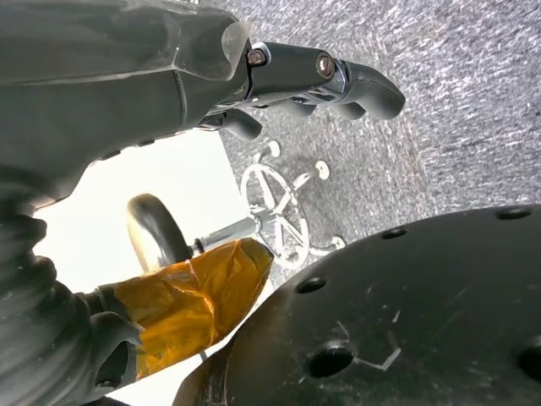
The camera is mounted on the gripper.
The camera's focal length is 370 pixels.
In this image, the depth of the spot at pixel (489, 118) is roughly 71.2 cm.
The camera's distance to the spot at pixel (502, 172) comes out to 72.3 cm.
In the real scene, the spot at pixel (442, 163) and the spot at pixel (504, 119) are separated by 17.4 cm, point to point.
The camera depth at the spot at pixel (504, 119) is 68.8 cm.
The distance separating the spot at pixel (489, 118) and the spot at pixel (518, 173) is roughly 12.6 cm.
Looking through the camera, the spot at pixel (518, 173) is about 69.7 cm away.
